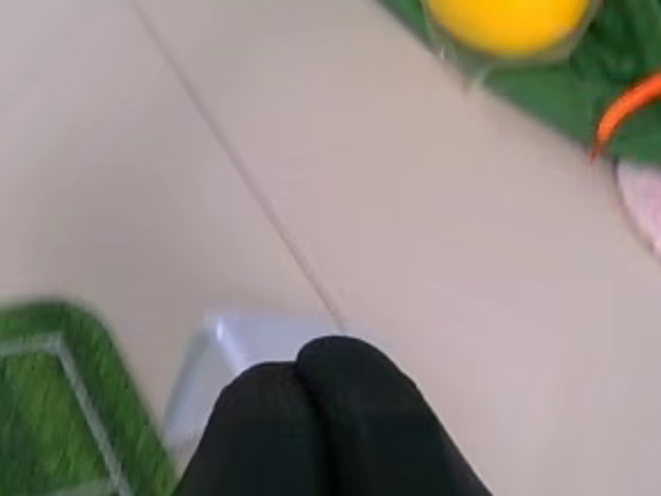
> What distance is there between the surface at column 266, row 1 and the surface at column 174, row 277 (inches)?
7 in
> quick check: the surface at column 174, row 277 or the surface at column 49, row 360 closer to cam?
the surface at column 49, row 360
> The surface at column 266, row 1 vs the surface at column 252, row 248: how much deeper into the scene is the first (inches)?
4 in
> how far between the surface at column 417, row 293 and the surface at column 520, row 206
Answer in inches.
3 in
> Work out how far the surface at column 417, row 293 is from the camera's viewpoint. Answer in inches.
13 in
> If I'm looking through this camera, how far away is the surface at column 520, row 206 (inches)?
15 in
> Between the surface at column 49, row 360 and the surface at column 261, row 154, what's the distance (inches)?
5 in
